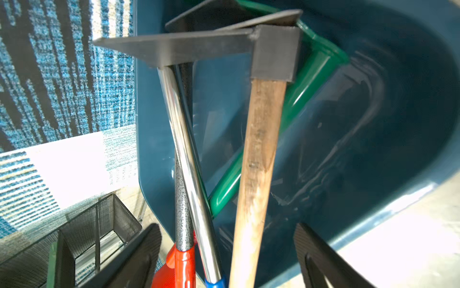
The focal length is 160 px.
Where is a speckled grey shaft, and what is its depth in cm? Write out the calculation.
Location: (184, 226)
Edges: (182, 171), (185, 251)
Size in pixels = sqrt((185 - 182)^2 + (251 - 171)^2) = 80 px
True size ≈ 9.7 cm
Depth = focal length * true size / size in pixels = 160 * 9.7 / 80 = 19.4 cm
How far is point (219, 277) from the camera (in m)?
0.19
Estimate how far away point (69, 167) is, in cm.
28.0
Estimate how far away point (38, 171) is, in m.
0.25
